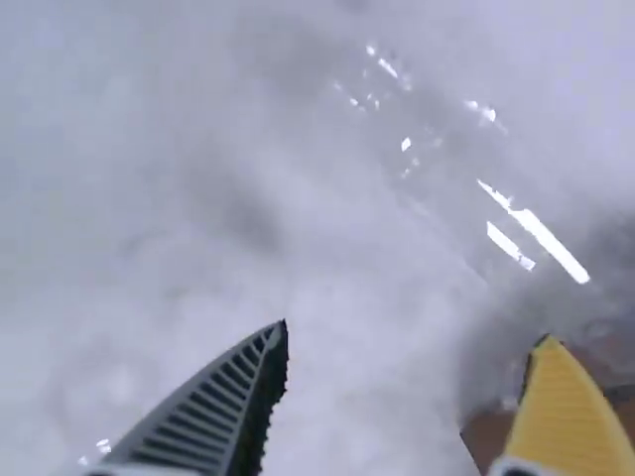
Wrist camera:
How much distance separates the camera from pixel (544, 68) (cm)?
Pixel (544, 68) lies at roughly 13.4 cm from the camera.
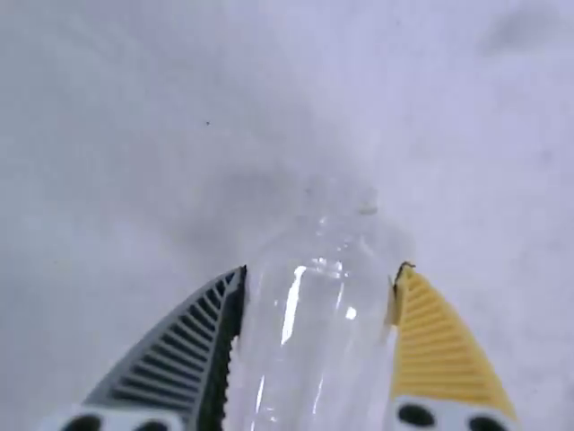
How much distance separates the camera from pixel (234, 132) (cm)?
Pixel (234, 132) lies at roughly 12.9 cm from the camera.
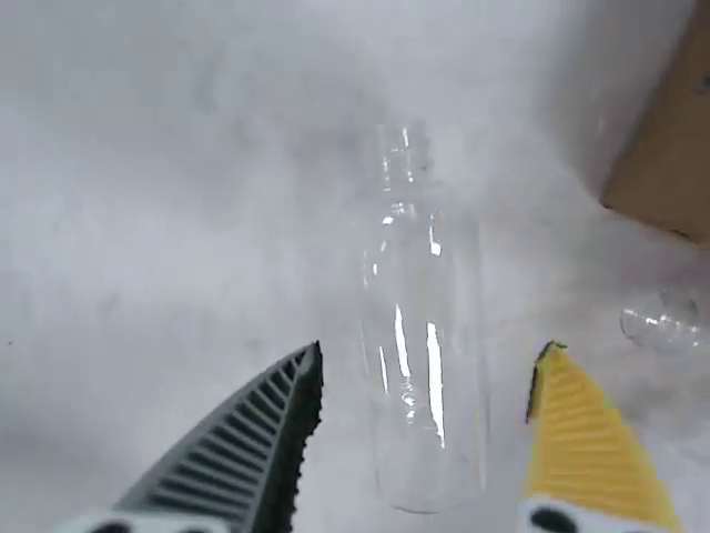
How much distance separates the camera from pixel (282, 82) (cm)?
Pixel (282, 82) lies at roughly 15.7 cm from the camera.
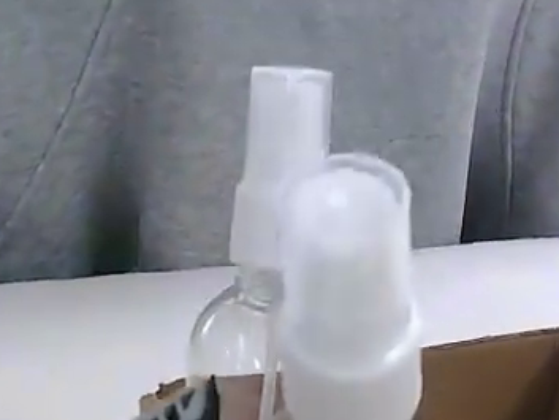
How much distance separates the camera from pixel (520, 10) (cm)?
Pixel (520, 10) lies at roughly 42.0 cm from the camera.
